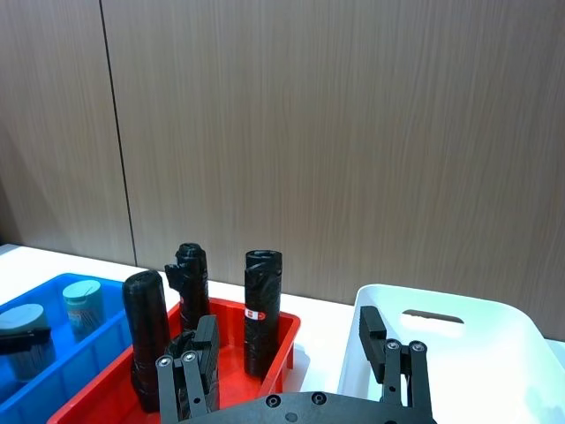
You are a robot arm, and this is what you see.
Q1. For point (542,81) and point (214,41), whose distance to the camera is larger?
A1. Point (214,41), I'd say.

Q2. How far is point (75,53) to point (22,367)?
A2. The distance is about 52 cm.

Q3. Range to point (22,367)?
A3. Its depth is about 42 cm.

Q4. Between point (383,295) and point (214,41), how far is it?
A4. It's about 46 cm.

Q5. Find the real distance, not the image one, between point (80,378) and point (542,81).
A5. Somewhere around 68 cm.

